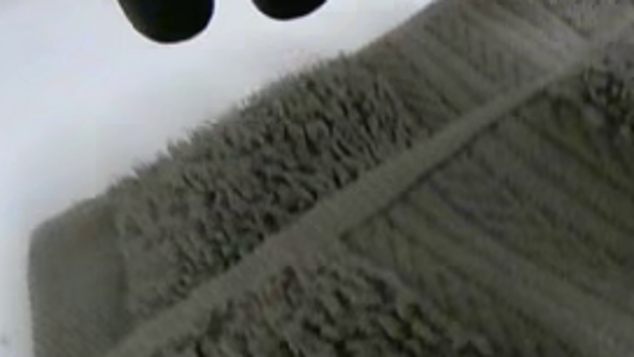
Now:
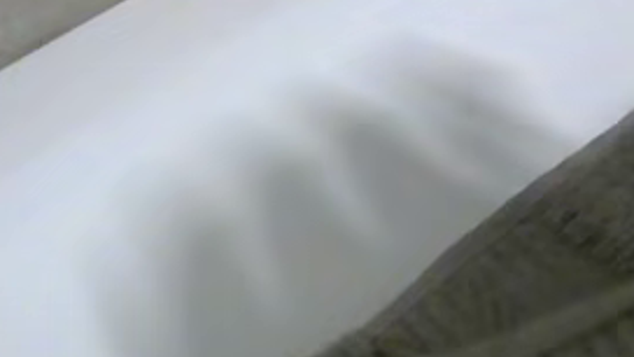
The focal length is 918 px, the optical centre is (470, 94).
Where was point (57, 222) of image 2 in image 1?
[66, 49]
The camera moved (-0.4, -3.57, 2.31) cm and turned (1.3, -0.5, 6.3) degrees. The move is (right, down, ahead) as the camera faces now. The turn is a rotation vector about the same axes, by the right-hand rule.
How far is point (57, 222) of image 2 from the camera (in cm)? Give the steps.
In image 1: (66, 49)
Lens distortion: small
Without the rotation = (66, 49) rotated by (-1.3, 0.5, -6.3) degrees = (74, 114)
Disparity in y = 114 - 222 = -108 px
Pixels from centre = 114 - 94 = 20 px
Depth = (focal length * move down - pixels from centre * move ahead) / disparity = (918 * (-3.57) - 20 * 2.31) / (-108) = (-3277.26 - 46.2) / (-108) = -3323.46 / (-108) = 30.8 cm
